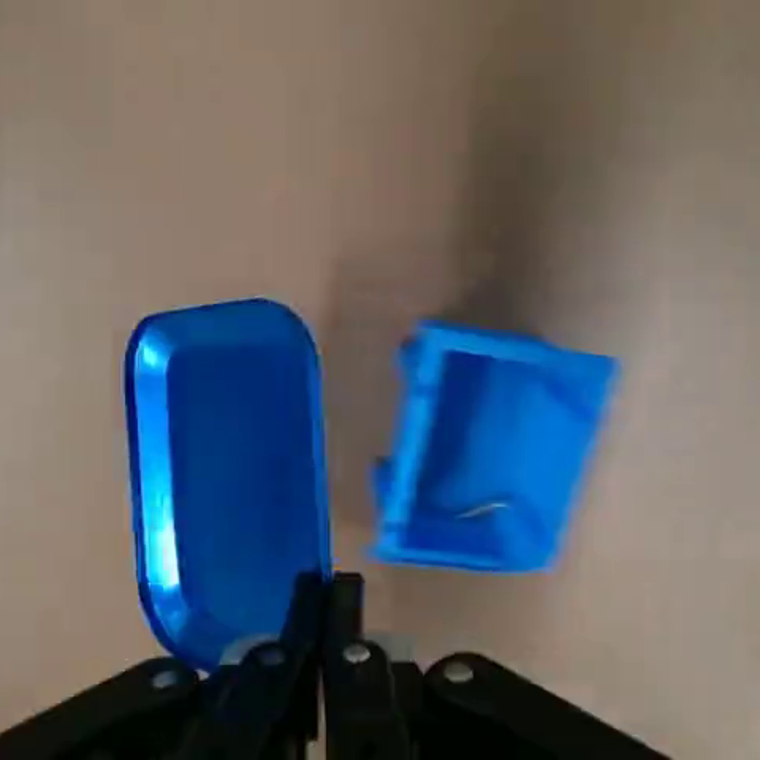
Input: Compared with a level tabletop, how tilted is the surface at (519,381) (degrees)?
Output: 0
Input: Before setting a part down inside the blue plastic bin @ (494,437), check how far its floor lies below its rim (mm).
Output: 77
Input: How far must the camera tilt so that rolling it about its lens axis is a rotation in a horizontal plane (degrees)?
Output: 19
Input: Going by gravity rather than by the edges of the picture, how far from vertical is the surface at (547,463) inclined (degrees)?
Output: 0
